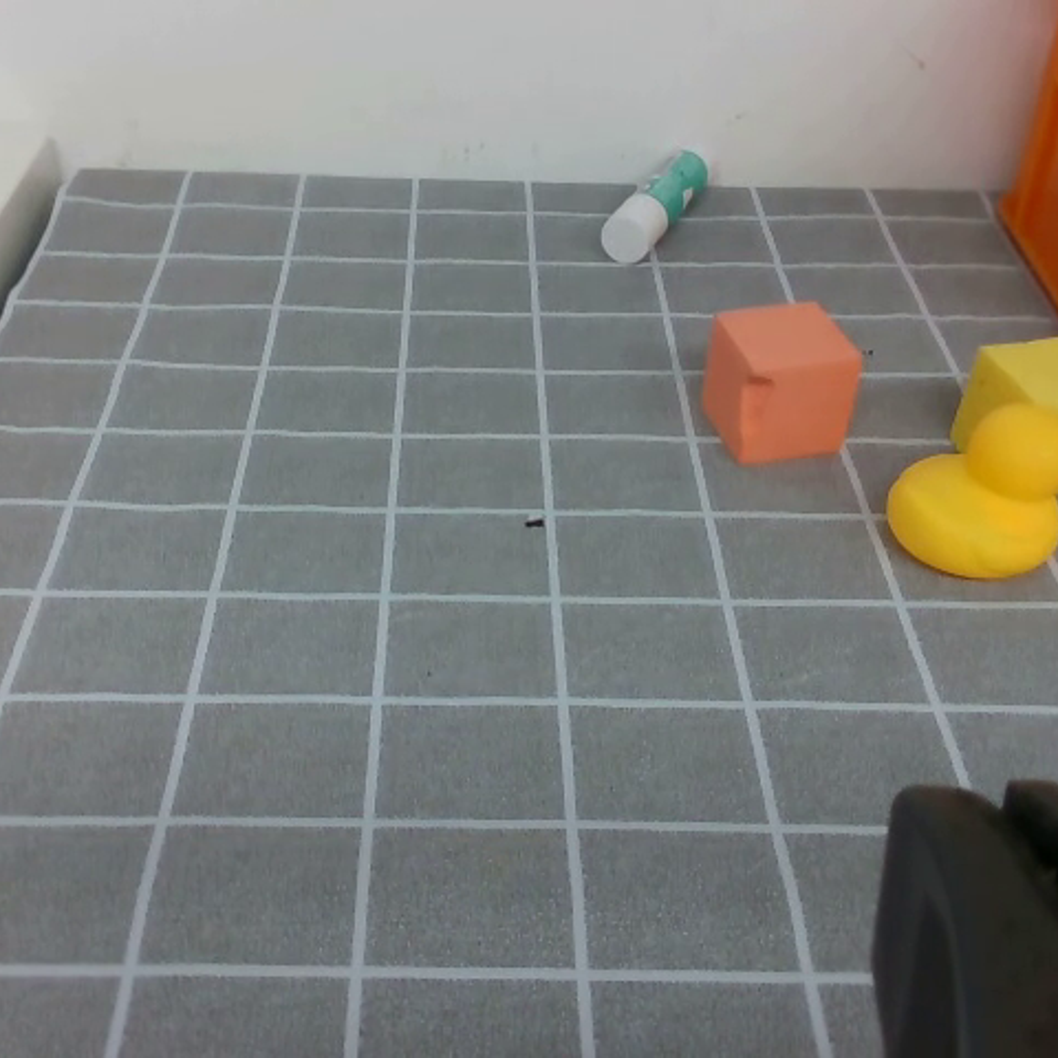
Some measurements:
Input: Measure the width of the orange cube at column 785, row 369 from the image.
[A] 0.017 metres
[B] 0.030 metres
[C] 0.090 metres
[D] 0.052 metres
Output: [D] 0.052 metres
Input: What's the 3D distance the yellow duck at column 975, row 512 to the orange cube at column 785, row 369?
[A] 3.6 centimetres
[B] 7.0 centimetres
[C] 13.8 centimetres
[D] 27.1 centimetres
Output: [B] 7.0 centimetres
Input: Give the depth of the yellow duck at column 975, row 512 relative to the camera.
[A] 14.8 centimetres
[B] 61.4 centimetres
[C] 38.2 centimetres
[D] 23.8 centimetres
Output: [C] 38.2 centimetres
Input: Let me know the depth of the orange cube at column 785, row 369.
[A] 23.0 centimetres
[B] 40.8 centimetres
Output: [B] 40.8 centimetres
